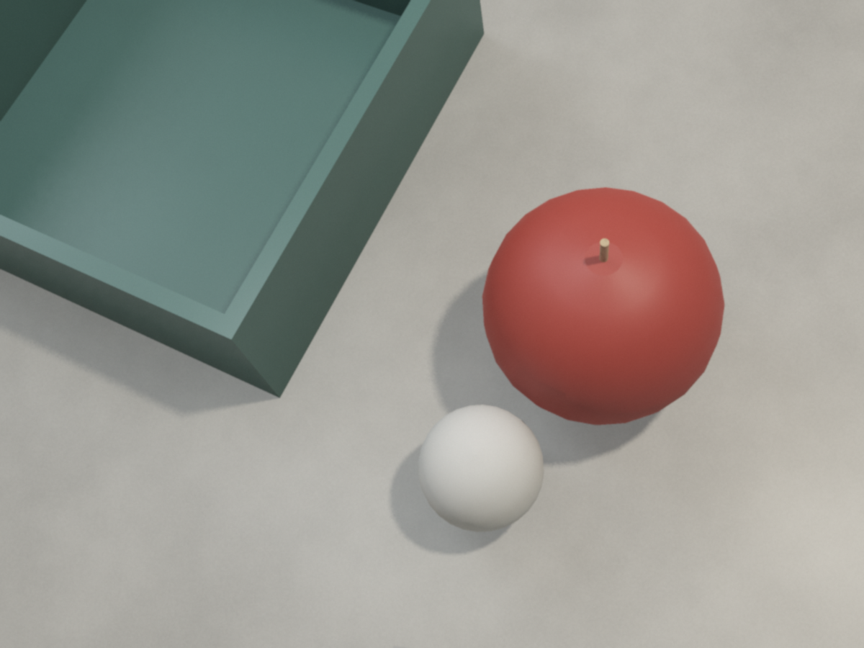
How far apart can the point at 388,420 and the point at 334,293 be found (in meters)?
0.05

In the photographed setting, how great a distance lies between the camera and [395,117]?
36.8cm

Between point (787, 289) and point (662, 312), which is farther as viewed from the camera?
point (787, 289)

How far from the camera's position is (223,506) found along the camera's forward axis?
35.7 centimetres

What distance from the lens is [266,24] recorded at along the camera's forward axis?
1.412ft

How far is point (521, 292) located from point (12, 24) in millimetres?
247

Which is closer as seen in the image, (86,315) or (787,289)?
(787,289)

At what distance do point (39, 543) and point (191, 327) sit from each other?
0.327ft

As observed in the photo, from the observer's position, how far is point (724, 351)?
35.5 cm

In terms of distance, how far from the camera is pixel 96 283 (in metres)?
0.34

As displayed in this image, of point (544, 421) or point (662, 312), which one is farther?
point (544, 421)

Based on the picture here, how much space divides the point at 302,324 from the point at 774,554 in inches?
6.80

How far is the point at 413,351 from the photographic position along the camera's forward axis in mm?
370

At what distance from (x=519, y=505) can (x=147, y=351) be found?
6.06 inches

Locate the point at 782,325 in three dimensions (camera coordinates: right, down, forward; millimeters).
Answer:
(120, 1, 356)

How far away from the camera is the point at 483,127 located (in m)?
0.40

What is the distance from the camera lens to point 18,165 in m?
0.42

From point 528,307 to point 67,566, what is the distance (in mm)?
184

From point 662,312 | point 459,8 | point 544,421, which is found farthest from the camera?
point 459,8

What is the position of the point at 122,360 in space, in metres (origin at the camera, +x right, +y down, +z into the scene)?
(-0.114, 0.013, 0.383)

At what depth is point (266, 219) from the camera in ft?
1.29

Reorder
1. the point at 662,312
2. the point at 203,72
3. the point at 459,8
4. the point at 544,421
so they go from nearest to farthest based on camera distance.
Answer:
the point at 662,312, the point at 544,421, the point at 459,8, the point at 203,72

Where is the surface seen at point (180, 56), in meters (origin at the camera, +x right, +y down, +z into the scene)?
(-0.104, -0.110, 0.430)
